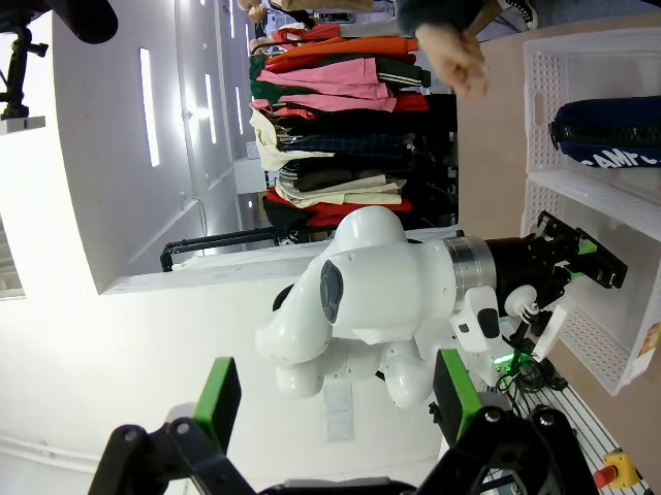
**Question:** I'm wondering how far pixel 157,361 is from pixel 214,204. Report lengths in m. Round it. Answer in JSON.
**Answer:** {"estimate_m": 2.6}

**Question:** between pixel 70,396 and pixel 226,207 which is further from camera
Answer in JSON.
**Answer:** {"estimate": "pixel 226,207"}

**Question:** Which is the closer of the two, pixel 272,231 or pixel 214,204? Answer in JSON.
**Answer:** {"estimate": "pixel 272,231"}

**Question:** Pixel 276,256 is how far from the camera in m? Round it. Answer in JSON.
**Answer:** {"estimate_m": 2.1}

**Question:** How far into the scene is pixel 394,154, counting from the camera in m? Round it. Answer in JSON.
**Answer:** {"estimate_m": 1.8}

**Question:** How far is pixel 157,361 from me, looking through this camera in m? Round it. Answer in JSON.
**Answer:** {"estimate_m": 2.0}

